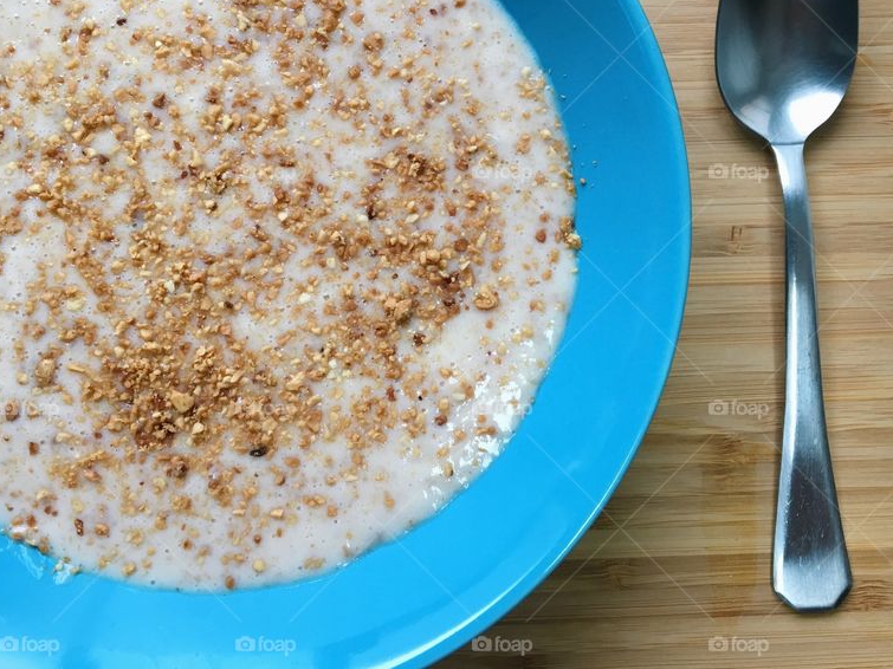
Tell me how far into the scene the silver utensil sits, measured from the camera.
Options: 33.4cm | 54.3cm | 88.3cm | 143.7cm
33.4cm
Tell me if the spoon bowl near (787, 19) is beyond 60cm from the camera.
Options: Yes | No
No
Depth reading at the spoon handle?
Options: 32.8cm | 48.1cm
32.8cm
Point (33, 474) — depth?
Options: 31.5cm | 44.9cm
31.5cm
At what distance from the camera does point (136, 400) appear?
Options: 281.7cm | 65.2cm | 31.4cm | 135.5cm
31.4cm
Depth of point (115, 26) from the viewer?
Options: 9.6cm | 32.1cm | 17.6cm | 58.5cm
32.1cm
